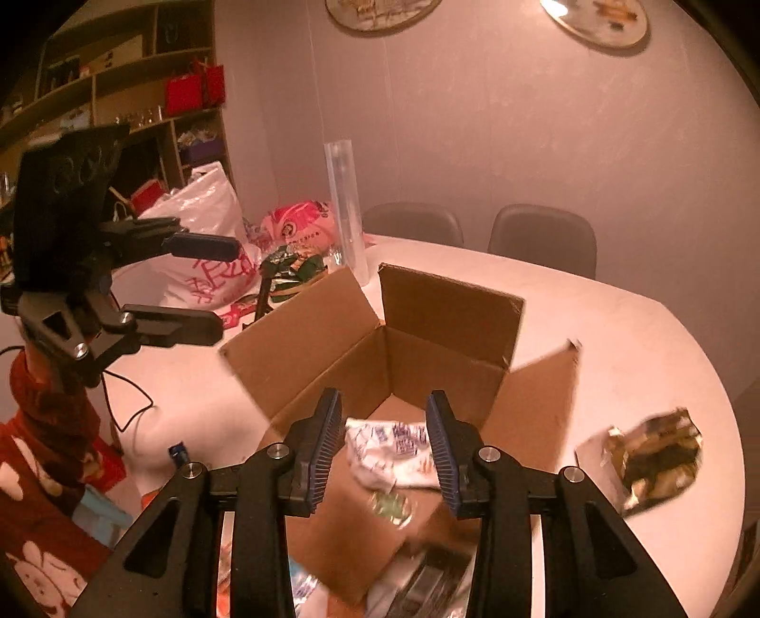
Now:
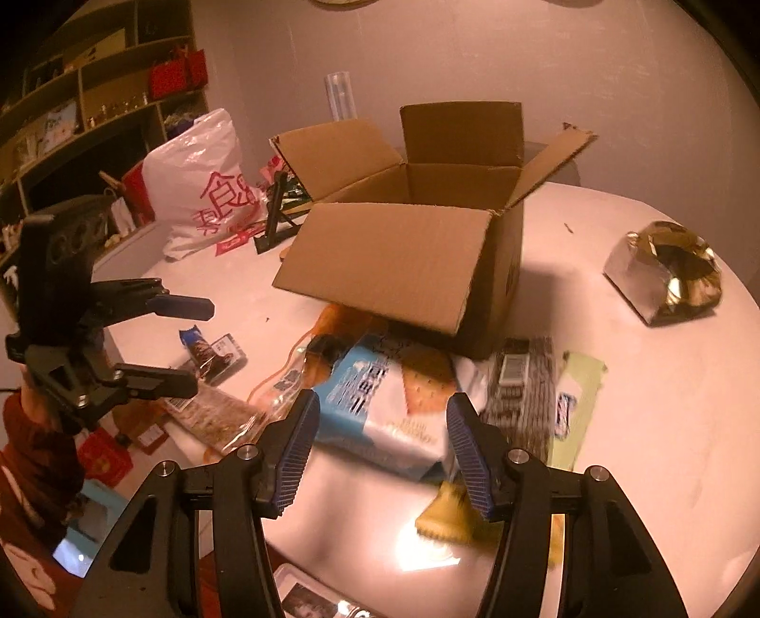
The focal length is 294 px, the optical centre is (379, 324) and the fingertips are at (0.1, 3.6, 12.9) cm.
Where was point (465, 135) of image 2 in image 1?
[451, 318]
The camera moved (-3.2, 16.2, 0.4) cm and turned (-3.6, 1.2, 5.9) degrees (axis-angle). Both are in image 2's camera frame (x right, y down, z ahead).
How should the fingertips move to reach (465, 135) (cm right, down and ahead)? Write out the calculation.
Same point in image 1: (451, 318)
Lens distortion: too large to triangulate
Depth by eye: about 24.0 cm
Right of the camera: about 8.7 cm
Down from the camera: about -18.9 cm
From the fingertips = (right, down, depth) - fingertips = (8.7, -18.9, 24.0) - (0.1, 3.6, 12.9) = (8.6, -22.5, 11.1) cm
Between the fingers? no
